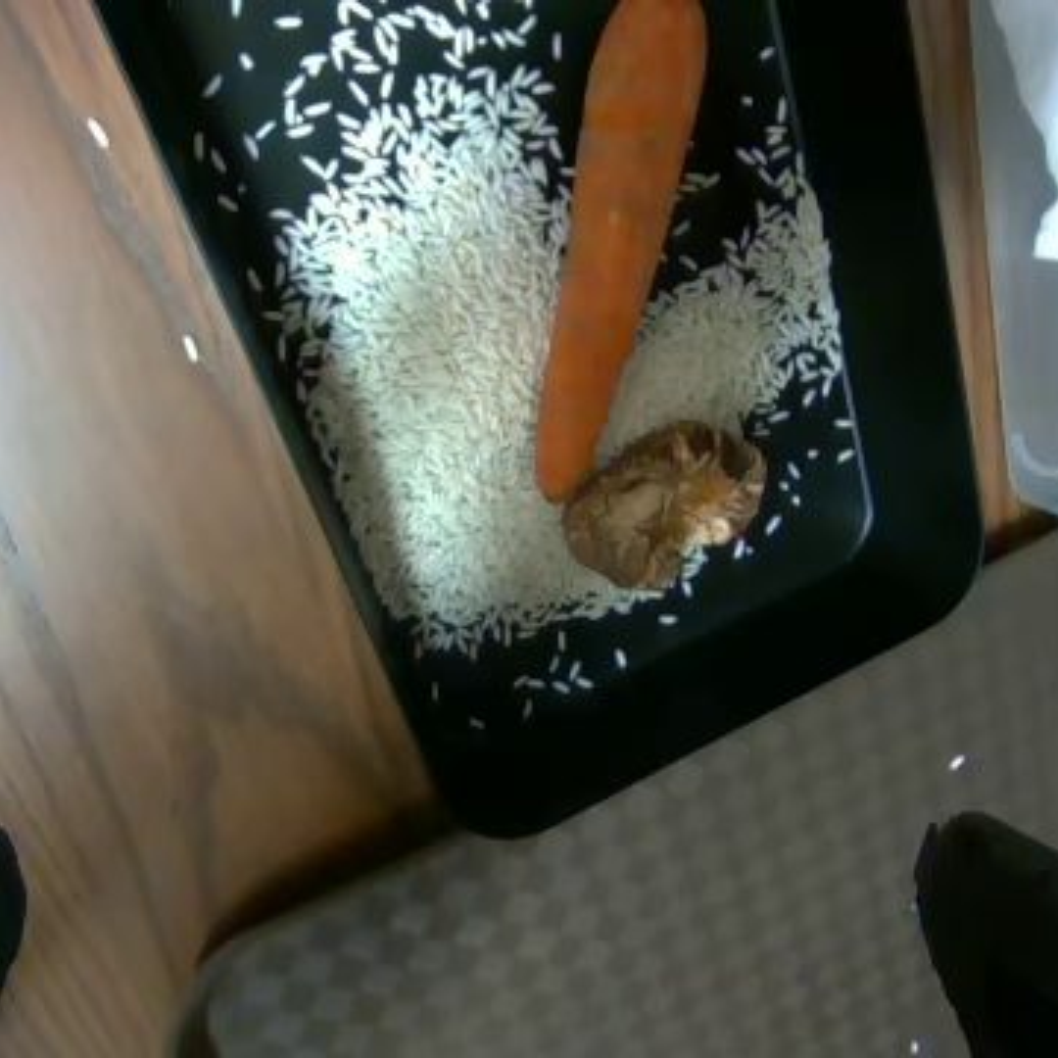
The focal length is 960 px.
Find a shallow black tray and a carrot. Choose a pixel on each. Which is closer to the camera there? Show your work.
Shallow black tray: at (841, 592), depth ≈ 32.7 cm
Carrot: at (653, 48), depth ≈ 23.4 cm
Comparison: 23.4 < 32.7
Closer to the camera: carrot
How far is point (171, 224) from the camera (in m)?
0.238
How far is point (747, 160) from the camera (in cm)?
27.7
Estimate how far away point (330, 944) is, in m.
0.312
